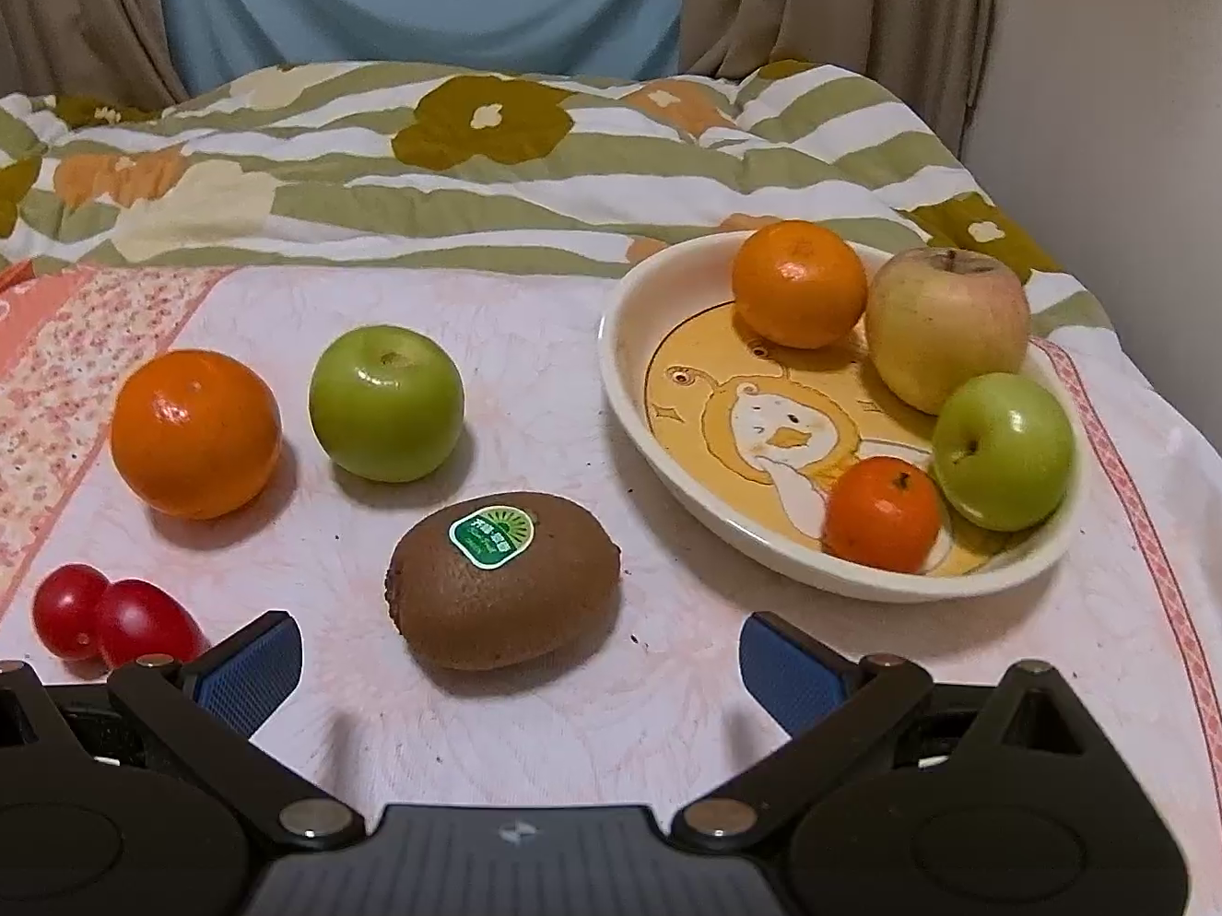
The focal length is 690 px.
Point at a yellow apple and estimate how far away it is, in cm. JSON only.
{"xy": [945, 322], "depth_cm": 20.9}
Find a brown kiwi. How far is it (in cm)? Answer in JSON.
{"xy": [503, 578], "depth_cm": 16.9}
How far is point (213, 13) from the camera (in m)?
1.22
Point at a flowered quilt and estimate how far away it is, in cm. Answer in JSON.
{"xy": [414, 166], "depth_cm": 83.8}
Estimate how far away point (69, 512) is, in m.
0.23
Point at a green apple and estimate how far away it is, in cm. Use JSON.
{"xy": [1004, 452], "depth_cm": 18.0}
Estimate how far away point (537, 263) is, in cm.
65.6
